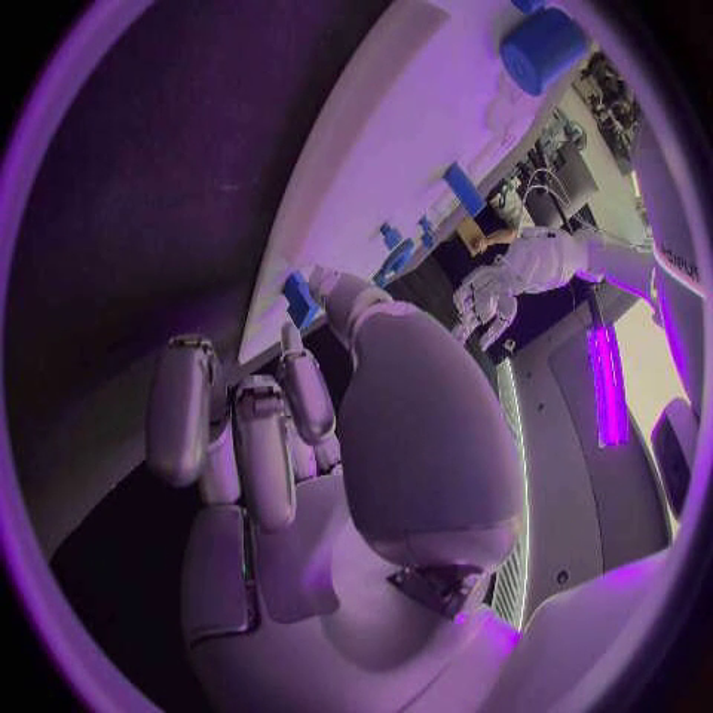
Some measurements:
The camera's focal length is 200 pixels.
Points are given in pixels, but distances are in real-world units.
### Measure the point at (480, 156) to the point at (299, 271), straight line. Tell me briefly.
approx 24.6cm

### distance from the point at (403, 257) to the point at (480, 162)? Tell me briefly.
I'd say 15.3cm.

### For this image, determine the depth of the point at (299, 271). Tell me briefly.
The camera is 12.3cm from the point at (299, 271).

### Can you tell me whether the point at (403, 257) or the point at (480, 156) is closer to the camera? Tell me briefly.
That would be the point at (480, 156).

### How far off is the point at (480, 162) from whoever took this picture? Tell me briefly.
Close to 17.3cm.

